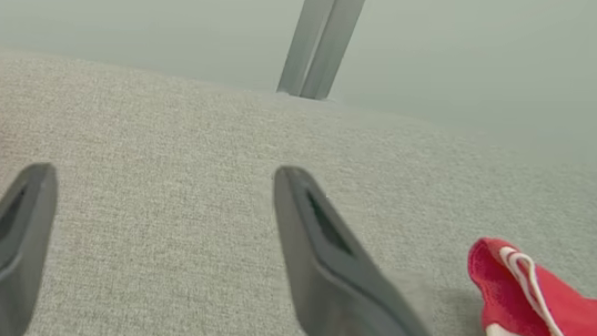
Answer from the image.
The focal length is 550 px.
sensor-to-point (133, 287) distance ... 9.3 in
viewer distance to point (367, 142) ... 16.8 in
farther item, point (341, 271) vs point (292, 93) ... point (292, 93)
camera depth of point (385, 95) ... 32.8 in
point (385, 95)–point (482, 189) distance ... 17.2 in
